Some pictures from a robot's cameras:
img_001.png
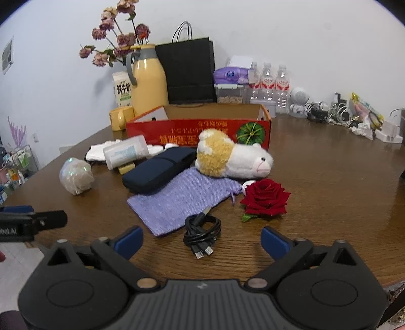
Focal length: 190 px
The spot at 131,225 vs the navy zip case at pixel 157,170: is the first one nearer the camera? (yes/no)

yes

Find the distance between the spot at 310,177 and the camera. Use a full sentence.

Measured from the camera, the spot at 310,177 is 29.0 cm away.

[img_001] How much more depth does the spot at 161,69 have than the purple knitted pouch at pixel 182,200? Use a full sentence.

The camera's distance to the spot at 161,69 is greater than its distance to the purple knitted pouch at pixel 182,200 by 33.3 cm.

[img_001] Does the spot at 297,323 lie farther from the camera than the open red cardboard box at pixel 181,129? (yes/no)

no

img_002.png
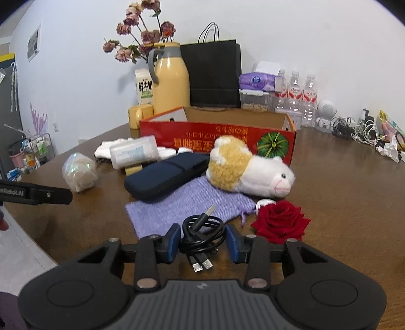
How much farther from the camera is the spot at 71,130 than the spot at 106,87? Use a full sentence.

Relative to the spot at 106,87, the spot at 71,130 is further back by 28.7 cm.

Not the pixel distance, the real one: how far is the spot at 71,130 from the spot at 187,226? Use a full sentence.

The actual distance between the spot at 71,130 and the spot at 187,226 is close to 159.5 cm.

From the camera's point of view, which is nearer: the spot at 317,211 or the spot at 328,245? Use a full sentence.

Between the spot at 317,211 and the spot at 328,245, the one that comes first in depth is the spot at 328,245.

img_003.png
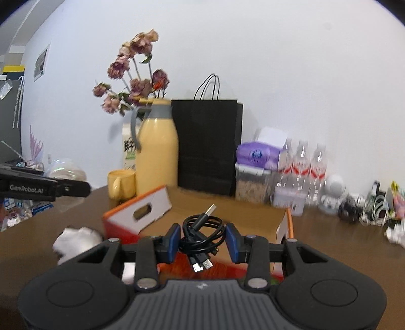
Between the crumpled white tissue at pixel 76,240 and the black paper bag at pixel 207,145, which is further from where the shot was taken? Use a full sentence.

Between the black paper bag at pixel 207,145 and the crumpled white tissue at pixel 76,240, the more distant from the lens is the black paper bag.

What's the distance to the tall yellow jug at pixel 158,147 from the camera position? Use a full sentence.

The tall yellow jug at pixel 158,147 is at a depth of 52.7 cm.

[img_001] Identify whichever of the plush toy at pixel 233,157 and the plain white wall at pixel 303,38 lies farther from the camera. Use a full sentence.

From the camera's viewpoint, the farther of the plush toy at pixel 233,157 and the plain white wall at pixel 303,38 is the plain white wall.

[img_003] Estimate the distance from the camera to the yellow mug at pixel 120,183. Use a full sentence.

Looking through the camera, the yellow mug at pixel 120,183 is about 52.8 cm away.

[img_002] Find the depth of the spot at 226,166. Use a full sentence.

The camera's distance to the spot at 226,166 comes out to 22.8 cm.

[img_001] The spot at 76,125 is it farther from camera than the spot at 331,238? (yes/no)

yes

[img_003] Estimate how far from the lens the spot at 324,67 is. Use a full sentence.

The estimated depth of the spot at 324,67 from the camera is 47.6 cm.

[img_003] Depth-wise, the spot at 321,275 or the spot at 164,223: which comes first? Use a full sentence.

Of the spot at 321,275 and the spot at 164,223, the lower depth value goes to the spot at 321,275.

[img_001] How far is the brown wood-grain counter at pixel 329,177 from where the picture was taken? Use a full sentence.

The brown wood-grain counter at pixel 329,177 has a depth from the camera of 28.3 cm.

